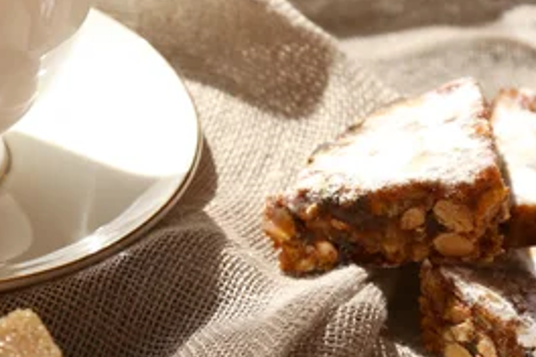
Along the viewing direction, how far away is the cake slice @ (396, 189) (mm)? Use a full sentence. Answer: From the lens, the cake slice @ (396, 189) is about 524 millimetres away.
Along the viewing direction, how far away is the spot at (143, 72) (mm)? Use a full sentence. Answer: From the lens, the spot at (143, 72) is about 597 millimetres away.
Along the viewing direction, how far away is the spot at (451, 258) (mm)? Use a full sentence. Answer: From the lens, the spot at (451, 258) is about 526 millimetres away.
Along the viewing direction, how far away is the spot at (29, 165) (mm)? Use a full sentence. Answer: From the lens, the spot at (29, 165) is about 562 millimetres away.
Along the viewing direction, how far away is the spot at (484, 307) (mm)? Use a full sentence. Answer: From the lens, the spot at (484, 307) is about 504 millimetres away.
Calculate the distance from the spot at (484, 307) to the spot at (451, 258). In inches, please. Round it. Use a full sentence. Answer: The distance of the spot at (484, 307) from the spot at (451, 258) is about 1 inch.
